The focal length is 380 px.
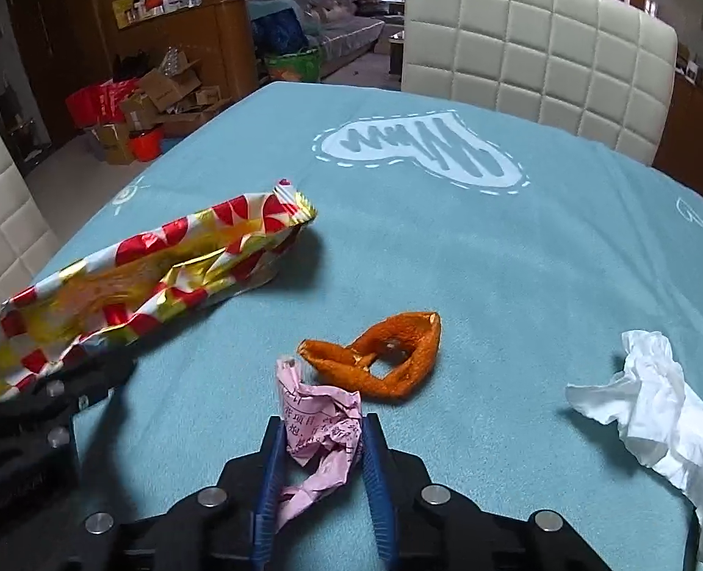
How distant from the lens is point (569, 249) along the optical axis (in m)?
0.202

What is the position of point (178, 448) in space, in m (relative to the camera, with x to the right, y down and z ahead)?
(-0.064, 0.060, 0.120)

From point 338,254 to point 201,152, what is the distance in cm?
18.0

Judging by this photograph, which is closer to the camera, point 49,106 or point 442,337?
point 442,337

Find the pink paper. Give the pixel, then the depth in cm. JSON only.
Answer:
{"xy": [321, 427], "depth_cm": 11.2}

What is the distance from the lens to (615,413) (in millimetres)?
108

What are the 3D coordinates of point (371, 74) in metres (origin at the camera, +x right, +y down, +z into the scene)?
(0.212, -1.893, 2.981)

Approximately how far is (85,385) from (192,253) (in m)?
0.074

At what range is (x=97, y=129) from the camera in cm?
184.1

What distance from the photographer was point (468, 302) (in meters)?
0.171

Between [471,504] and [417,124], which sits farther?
[417,124]

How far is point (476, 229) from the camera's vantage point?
208 millimetres

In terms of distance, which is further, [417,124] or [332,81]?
[332,81]

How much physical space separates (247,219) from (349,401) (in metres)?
0.095

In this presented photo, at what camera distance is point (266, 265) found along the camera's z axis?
17.5 centimetres

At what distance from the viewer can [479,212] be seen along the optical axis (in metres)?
0.220

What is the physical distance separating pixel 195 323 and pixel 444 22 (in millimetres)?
490

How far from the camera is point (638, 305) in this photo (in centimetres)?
17.3
